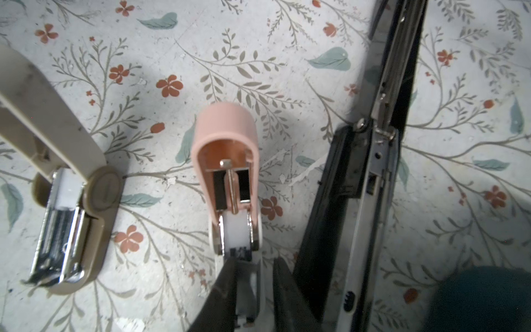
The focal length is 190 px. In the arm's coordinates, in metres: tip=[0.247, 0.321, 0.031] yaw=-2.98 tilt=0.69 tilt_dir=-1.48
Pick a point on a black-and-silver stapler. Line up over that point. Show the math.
Black-and-silver stapler: pixel (348, 178)
Spot straight below the gripper: (253, 267)
Gap right in the picture ≈ 0.057 m
Gap up in the picture ≈ 0.043 m
Picture right, in the arm's axes = (cos(yaw), sin(yaw)) = (cos(-2.98), sin(-2.98)) = (-0.987, -0.161)
Picture up, in the arm's axes = (-sin(yaw), cos(yaw)) = (0.161, -0.987)
Move = gap right × picture right + gap up × picture up = 0.057 × (-0.987, -0.161) + 0.043 × (0.161, -0.987) = (-0.049, -0.052) m
Target = tip + move = (0.247, 0.321) + (-0.049, -0.052) = (0.198, 0.269) m
Distance to move = √((-0.049)² + (-0.052)²) = 0.071 m
Lined up before moving (within 0.02 m)? 0.071 ≥ 0.02, so no
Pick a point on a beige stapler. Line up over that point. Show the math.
Beige stapler: pixel (52, 123)
Spot straight below the gripper: (253, 267)
Gap right in the picture ≈ -0.080 m
Gap up in the picture ≈ 0.058 m
Picture right, in the arm's axes = (cos(yaw), sin(yaw)) = (cos(-2.98), sin(-2.98)) = (-0.987, -0.161)
Picture up, in the arm's axes = (-sin(yaw), cos(yaw)) = (0.161, -0.987)
Move = gap right × picture right + gap up × picture up = -0.080 × (-0.987, -0.161) + 0.058 × (0.161, -0.987) = (0.088, -0.044) m
Target = tip + move = (0.247, 0.321) + (0.088, -0.044) = (0.335, 0.277) m
Distance to move = √(0.088² + (-0.044)²) = 0.098 m
Lined up before moving (within 0.02 m)? 0.098 ≥ 0.02, so no
